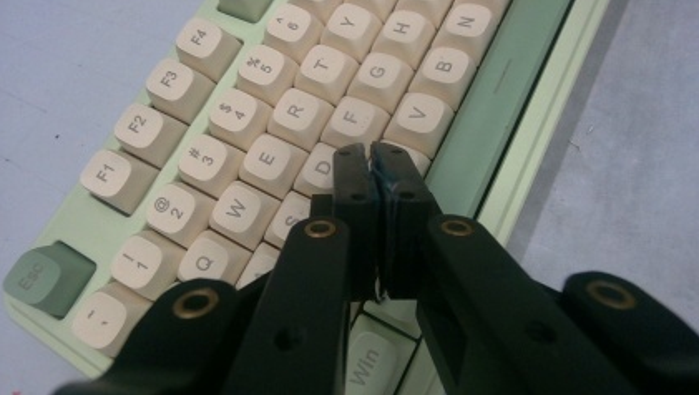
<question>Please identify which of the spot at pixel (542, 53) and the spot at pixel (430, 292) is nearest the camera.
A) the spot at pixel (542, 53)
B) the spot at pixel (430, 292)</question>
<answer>B)</answer>
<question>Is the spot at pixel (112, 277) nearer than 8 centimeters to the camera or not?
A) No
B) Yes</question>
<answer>A)</answer>
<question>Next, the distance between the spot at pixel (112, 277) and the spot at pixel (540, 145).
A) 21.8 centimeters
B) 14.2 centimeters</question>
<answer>B)</answer>
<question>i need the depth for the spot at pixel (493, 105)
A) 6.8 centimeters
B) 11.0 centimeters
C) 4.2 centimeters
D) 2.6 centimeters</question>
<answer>B)</answer>
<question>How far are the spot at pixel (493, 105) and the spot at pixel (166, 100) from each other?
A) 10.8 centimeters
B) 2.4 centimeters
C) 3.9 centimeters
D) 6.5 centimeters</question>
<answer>A)</answer>
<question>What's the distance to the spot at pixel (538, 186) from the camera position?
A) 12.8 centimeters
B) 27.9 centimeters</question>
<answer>A)</answer>
